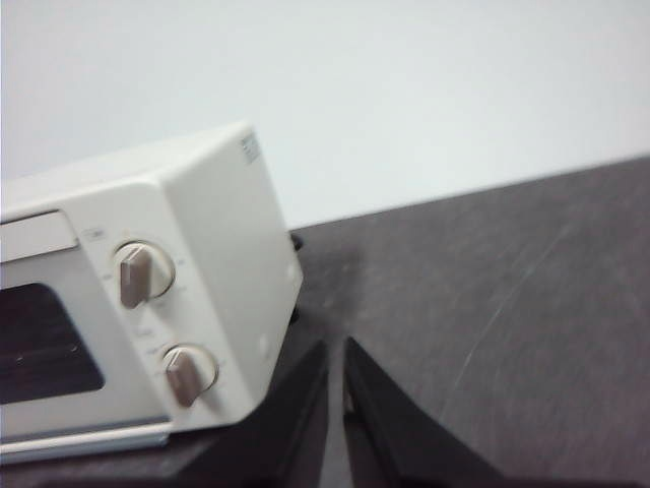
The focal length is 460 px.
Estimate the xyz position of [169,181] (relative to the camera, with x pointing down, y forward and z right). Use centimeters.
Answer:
(-3.5, 26.1, -9.3)

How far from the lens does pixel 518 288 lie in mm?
432

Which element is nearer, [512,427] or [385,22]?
[512,427]

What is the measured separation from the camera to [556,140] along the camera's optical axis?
0.669 metres

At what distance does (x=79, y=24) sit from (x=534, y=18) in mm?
625

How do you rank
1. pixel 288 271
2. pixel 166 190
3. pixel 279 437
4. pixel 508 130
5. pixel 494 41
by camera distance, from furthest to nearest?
pixel 508 130 → pixel 494 41 → pixel 288 271 → pixel 166 190 → pixel 279 437

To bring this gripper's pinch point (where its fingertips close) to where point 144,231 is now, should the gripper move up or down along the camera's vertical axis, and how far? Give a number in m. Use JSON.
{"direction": "up", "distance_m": 0.036}

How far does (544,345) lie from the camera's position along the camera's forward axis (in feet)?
1.154

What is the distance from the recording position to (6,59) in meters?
0.670

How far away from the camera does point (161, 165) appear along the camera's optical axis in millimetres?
286

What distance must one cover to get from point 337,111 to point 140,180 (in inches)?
18.31

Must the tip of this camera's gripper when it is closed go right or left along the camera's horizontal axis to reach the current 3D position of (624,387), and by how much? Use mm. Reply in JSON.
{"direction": "right", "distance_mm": 187}

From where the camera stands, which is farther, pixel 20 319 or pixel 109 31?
pixel 109 31

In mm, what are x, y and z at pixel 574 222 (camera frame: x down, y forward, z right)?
(-24, 529, 277)

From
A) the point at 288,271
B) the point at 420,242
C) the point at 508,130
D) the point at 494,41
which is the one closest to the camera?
the point at 288,271

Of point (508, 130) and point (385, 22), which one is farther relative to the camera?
point (508, 130)

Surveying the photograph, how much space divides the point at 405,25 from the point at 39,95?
549mm

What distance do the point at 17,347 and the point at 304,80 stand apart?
0.494 metres

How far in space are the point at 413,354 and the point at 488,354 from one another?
0.058 metres

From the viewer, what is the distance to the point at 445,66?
25.25 inches

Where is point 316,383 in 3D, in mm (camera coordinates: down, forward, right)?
(29, 94, -3)

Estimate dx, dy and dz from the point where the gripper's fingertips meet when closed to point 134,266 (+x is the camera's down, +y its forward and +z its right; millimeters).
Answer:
(-16, 132, -111)

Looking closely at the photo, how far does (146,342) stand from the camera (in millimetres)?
295

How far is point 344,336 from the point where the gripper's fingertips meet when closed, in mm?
314

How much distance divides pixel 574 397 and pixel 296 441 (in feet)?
0.943

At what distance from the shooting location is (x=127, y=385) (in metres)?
0.316

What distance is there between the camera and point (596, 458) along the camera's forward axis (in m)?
0.257
